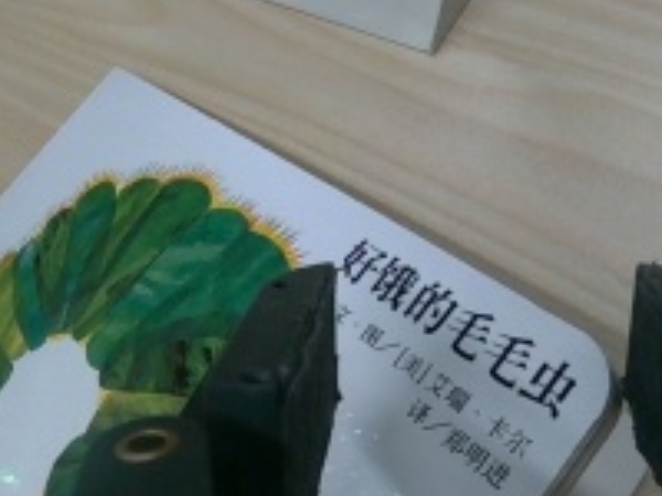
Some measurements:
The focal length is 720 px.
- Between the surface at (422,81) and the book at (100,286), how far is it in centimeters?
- ~10.6 cm
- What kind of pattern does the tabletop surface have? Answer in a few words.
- Light wood grain
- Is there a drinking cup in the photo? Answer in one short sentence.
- No, there is no drinking cup in view.
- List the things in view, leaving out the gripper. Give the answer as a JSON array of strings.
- ["picture book", "wooden table", "pale object at the top edge"]
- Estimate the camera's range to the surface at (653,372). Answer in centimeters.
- ~8.8 cm
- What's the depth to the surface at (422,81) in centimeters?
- ~19.8 cm
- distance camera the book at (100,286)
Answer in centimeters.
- ~20.9 cm
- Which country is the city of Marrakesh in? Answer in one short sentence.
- Marrakesh is in Morocco.
